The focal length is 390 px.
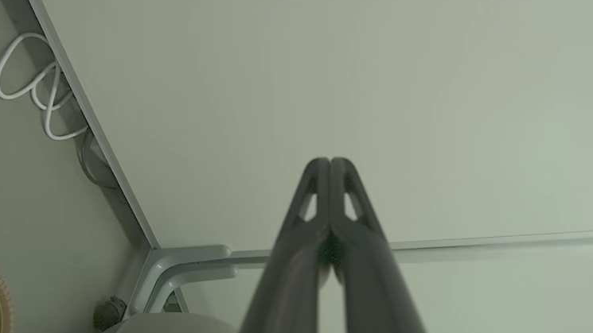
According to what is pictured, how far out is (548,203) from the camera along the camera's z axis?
79.0 cm

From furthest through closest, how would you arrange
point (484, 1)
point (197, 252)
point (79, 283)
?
point (197, 252) → point (79, 283) → point (484, 1)

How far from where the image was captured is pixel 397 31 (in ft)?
1.950

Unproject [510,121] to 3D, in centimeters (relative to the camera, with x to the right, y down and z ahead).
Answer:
(39.4, -8.3, 67.6)

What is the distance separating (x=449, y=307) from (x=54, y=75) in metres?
1.046

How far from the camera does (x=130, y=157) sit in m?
0.795

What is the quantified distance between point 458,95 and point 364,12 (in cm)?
22.5

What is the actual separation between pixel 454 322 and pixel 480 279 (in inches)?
7.56

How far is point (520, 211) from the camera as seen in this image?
31.90 inches

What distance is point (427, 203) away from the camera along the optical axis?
813 mm

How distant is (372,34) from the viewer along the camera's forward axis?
23.67 inches

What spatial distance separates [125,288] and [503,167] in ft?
2.885

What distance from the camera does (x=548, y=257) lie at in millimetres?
868

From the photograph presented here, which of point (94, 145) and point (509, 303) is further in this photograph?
point (509, 303)

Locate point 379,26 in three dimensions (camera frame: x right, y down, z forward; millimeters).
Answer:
(130, -221, 592)

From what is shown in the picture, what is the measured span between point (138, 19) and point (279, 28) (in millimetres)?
221

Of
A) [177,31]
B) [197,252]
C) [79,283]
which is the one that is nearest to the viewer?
[177,31]

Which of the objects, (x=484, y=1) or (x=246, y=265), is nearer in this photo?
(x=484, y=1)

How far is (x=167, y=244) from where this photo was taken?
955 millimetres

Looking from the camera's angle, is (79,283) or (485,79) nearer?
(485,79)

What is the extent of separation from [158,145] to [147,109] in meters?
0.081

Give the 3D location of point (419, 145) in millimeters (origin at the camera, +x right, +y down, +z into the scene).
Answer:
(235, -41, 724)

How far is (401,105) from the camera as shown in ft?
2.215
